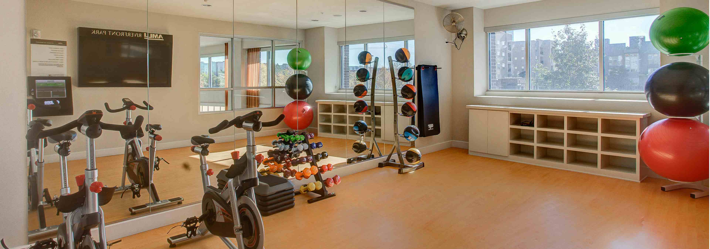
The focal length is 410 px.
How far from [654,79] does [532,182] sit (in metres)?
1.60

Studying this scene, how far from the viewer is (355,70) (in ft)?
17.0

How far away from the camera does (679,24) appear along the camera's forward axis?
12.1 feet

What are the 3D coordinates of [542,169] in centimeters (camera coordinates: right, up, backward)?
(248, -60, -541)

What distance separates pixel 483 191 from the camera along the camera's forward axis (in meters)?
4.33

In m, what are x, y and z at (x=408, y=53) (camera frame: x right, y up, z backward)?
(0.72, 0.96, -5.57)

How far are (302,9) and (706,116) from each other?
14.3ft

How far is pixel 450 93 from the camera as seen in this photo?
22.8ft

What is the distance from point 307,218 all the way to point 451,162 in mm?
2922

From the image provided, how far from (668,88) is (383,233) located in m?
2.93

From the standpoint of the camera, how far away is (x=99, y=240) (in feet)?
6.74

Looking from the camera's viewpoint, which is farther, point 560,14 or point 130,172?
point 560,14

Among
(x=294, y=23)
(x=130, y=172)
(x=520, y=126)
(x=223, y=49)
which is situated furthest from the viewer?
(x=520, y=126)

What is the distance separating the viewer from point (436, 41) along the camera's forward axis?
6.51 m

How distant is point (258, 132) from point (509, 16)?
4.53 m

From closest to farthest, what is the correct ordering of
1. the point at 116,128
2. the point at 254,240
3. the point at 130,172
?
the point at 116,128
the point at 254,240
the point at 130,172

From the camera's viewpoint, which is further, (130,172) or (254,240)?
(130,172)

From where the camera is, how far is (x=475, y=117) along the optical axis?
634cm

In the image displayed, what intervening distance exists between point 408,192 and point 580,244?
5.78ft

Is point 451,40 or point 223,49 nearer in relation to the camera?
point 223,49

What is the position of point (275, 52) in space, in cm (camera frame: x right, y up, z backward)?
(-80, 72, -410)

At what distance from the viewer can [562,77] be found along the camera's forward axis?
19.8ft

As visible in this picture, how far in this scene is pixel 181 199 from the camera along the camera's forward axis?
3469mm
